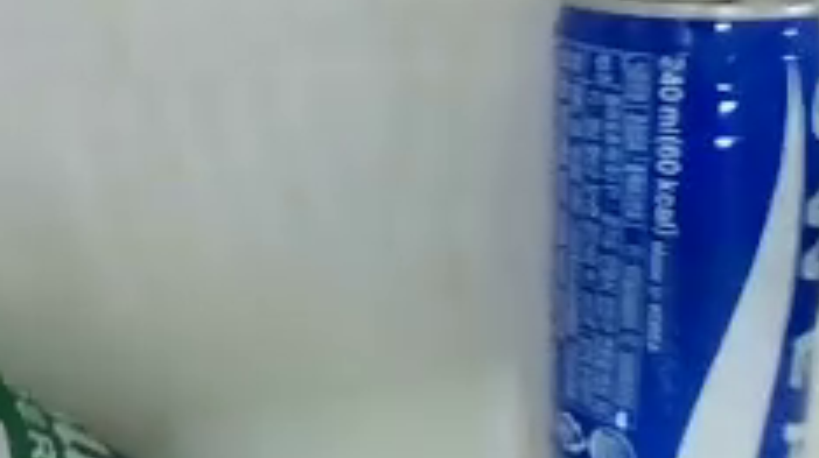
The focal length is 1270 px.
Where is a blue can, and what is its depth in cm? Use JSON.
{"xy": [691, 71], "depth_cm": 19.6}
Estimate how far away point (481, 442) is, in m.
0.276
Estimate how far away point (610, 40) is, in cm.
20.1
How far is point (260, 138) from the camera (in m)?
0.248
